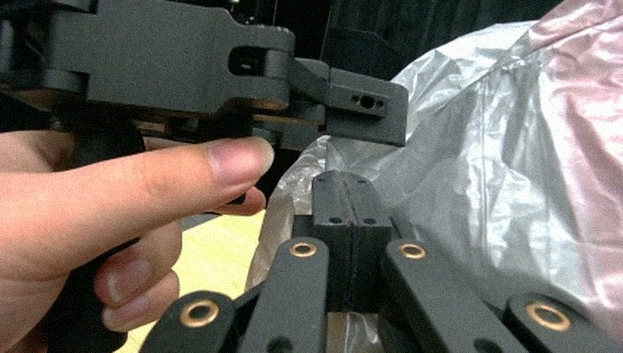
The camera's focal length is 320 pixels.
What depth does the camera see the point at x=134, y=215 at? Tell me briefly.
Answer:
The point at x=134, y=215 sits about 8.1 cm away.
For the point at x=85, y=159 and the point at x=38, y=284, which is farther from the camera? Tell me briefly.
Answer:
The point at x=85, y=159.
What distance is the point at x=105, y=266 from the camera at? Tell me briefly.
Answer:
That's 10.8 cm.
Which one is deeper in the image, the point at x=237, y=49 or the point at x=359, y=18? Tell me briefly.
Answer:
My answer is the point at x=359, y=18.
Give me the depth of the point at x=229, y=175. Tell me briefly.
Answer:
It's about 9.2 cm away.
